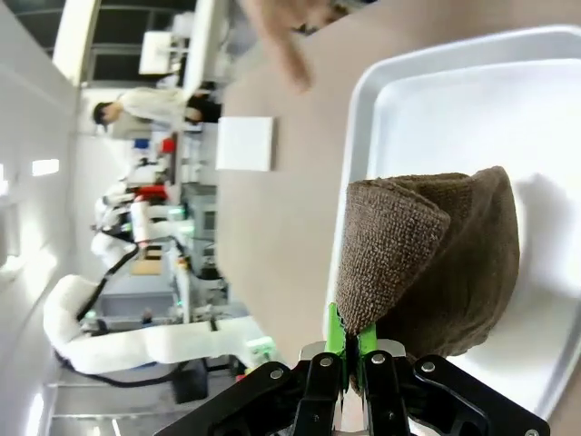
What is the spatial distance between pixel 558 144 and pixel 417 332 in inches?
6.78

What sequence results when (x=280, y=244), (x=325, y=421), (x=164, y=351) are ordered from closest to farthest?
1. (x=325, y=421)
2. (x=280, y=244)
3. (x=164, y=351)

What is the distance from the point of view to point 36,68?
261.9 cm

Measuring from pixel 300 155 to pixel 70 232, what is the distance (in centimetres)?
529.9

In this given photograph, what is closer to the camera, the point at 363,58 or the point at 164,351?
the point at 363,58

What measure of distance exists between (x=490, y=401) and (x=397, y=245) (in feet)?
0.200

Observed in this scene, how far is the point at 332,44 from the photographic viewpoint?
0.434m

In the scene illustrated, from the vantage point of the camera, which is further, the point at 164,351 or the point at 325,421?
the point at 164,351

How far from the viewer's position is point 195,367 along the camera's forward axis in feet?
9.414

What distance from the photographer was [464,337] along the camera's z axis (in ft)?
0.547

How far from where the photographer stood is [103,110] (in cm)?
204.4

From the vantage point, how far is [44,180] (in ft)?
10.999

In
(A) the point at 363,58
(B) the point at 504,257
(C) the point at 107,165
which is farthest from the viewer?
(C) the point at 107,165

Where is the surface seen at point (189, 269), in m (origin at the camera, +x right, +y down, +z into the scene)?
(-0.730, 0.316, 2.431)

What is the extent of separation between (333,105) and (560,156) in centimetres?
32.2

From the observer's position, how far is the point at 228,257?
957mm

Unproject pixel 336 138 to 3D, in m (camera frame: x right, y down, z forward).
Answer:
(0.069, -0.121, 0.435)

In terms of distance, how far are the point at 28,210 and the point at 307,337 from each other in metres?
3.672

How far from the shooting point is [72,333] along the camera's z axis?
30.82 inches

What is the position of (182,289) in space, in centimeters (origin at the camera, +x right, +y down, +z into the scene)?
(-80.1, 48.1, 247.7)

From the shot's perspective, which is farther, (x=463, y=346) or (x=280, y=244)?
(x=280, y=244)

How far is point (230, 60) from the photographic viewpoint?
381.5 cm

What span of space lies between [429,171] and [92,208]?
18.261 feet
